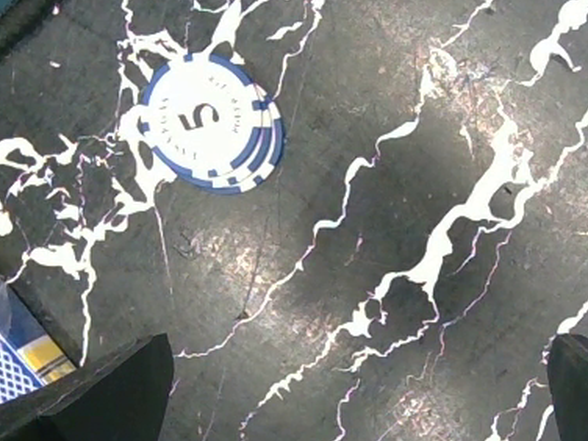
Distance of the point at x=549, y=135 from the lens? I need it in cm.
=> ~22 cm
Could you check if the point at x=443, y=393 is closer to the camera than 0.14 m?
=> no
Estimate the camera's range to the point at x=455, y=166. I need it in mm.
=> ~224 mm
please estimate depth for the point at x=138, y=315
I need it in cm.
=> ~25 cm
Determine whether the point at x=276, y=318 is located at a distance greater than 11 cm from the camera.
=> yes
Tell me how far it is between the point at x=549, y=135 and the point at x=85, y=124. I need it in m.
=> ~0.16 m
